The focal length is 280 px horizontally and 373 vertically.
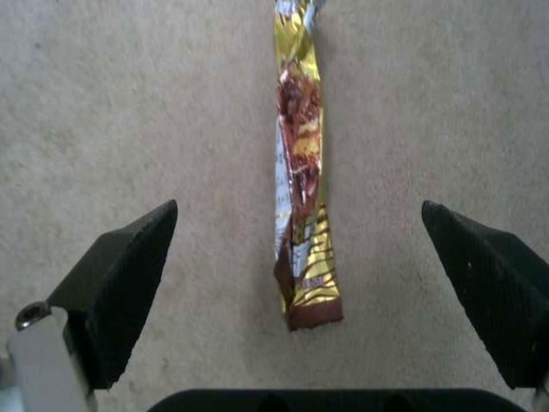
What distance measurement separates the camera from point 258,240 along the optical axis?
191 mm

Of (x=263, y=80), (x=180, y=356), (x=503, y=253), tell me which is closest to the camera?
(x=503, y=253)

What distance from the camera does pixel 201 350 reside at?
0.172 meters

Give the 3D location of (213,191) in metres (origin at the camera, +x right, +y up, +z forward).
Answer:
(-0.044, 0.007, 0.197)

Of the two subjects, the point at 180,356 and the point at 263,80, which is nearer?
the point at 180,356

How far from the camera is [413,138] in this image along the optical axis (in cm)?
21.4

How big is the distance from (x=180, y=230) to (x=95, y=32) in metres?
0.154

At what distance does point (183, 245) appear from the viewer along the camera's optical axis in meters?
0.187

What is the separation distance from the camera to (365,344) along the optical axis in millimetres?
182

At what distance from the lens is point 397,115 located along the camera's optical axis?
0.715ft

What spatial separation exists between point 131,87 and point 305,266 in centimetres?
17.0

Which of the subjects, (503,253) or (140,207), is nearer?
(503,253)

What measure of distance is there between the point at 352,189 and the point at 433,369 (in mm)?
105

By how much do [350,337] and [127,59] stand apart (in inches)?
9.17

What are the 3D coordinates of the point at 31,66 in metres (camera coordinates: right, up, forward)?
(-0.194, 0.083, 0.220)

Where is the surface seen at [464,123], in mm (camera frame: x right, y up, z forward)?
(151, 49, 219)

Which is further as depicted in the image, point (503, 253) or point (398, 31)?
point (398, 31)

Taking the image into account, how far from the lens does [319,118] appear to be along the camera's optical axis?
0.199m

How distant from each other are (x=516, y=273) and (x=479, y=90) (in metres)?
0.205

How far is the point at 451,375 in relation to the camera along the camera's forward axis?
183 mm

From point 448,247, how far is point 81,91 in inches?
10.06

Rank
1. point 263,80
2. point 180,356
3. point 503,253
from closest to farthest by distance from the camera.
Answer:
point 503,253, point 180,356, point 263,80

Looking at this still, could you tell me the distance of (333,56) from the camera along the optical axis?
0.231 metres
